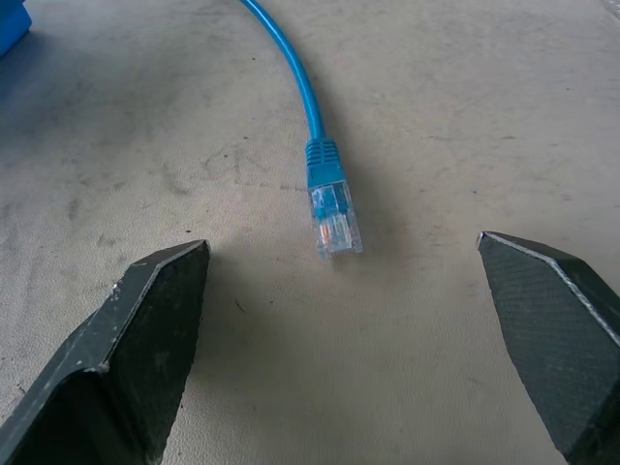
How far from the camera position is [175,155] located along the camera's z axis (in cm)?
12.8

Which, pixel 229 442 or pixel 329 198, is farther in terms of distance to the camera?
pixel 329 198

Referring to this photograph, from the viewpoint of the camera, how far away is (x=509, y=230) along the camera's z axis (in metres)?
0.111

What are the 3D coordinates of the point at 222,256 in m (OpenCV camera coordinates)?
(-0.025, 0.007, 0.106)

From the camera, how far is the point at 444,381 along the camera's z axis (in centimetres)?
8.8

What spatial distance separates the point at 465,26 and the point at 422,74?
0.046 m

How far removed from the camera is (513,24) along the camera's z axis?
0.575 ft

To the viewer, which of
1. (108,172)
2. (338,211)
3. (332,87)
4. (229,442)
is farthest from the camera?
(332,87)

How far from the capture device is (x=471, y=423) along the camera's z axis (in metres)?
0.083

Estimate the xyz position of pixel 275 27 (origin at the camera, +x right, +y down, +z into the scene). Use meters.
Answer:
(-0.015, -0.088, 0.163)

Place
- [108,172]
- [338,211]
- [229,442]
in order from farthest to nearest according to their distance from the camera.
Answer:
[108,172] > [338,211] > [229,442]

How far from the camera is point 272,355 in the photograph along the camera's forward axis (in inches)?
3.57

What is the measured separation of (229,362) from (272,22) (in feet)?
0.473

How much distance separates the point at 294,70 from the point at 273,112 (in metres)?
0.021

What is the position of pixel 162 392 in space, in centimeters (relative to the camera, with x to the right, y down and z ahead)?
(-2.9, 3.1, 7.3)

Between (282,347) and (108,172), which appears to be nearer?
(282,347)

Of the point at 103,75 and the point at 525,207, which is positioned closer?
the point at 525,207

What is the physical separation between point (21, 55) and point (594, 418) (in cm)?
22.3

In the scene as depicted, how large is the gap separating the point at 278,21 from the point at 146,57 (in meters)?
0.061

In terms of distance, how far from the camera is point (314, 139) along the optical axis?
0.393ft

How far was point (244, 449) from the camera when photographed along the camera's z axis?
8.0cm

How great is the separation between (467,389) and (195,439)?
6.1 cm

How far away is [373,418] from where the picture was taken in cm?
8.4
